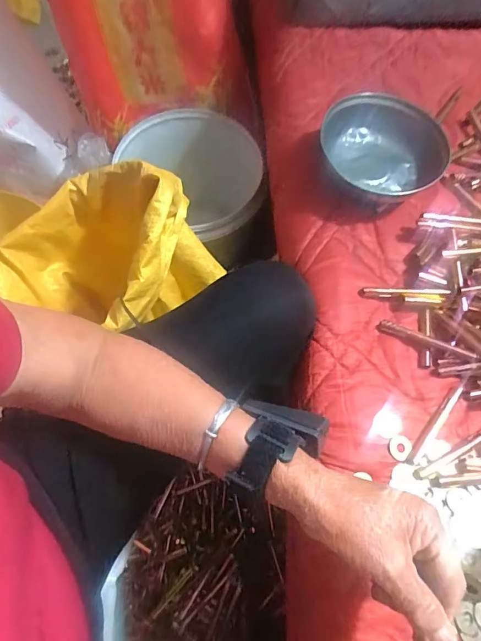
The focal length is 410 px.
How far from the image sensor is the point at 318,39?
58.0 centimetres

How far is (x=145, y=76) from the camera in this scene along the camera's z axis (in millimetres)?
760

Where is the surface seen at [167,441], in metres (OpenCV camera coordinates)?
(-0.056, 0.092, 0.310)

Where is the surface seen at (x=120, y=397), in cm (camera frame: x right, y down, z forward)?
(-8.9, 5.7, 30.4)

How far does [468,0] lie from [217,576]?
0.890m

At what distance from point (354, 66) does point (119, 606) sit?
748 mm

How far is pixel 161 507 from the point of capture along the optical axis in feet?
2.303

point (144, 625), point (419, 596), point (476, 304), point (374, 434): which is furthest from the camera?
point (144, 625)

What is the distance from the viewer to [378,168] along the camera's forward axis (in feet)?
1.595

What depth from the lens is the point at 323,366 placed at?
39.8 centimetres

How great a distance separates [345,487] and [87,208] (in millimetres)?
504

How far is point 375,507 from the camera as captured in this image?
0.859 ft

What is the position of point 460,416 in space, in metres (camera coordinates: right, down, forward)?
(0.211, 0.092, 0.392)

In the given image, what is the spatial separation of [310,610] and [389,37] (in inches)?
28.07

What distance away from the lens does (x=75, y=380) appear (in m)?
0.297

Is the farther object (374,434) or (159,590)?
(159,590)

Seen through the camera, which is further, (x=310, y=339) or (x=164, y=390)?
(x=310, y=339)

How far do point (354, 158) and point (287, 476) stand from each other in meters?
0.389

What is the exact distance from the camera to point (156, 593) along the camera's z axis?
0.632 m

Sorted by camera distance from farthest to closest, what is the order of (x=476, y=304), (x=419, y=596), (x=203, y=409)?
(x=476, y=304), (x=203, y=409), (x=419, y=596)

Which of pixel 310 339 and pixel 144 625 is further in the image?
pixel 144 625

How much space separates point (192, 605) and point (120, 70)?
0.912m

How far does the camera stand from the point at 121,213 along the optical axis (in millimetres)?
575
